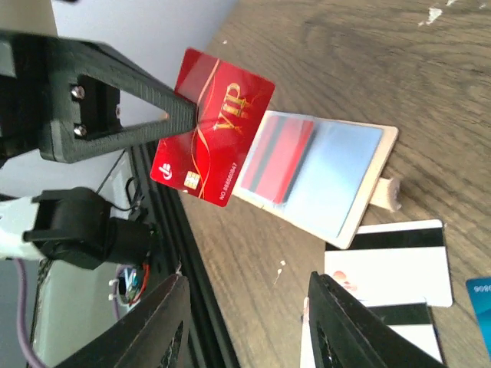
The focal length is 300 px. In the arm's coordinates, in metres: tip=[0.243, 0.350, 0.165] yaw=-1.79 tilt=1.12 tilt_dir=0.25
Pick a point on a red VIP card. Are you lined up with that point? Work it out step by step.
Red VIP card: pixel (200, 161)
Going straight down, the gripper lands at: (406, 318)
Offset right in the image ≈ -0.056 m
Offset up in the image ≈ 0.083 m
Image right, in the arm's axes = (cos(yaw), sin(yaw)) = (cos(-1.79), sin(-1.79)) = (-0.217, -0.976)
Image up, in the arm's axes = (-sin(yaw), cos(yaw)) = (0.976, -0.217)
Move = offset right × image right + offset up × image up = -0.056 × (-0.217, -0.976) + 0.083 × (0.976, -0.217) = (0.093, 0.037) m
New position = tip + move = (0.243, 0.350) + (0.093, 0.037) = (0.336, 0.387) m
Length of the move = √(0.093² + 0.037²) = 0.100 m
Lined up (within 0.02 m)? 0.100 ≥ 0.02, so no
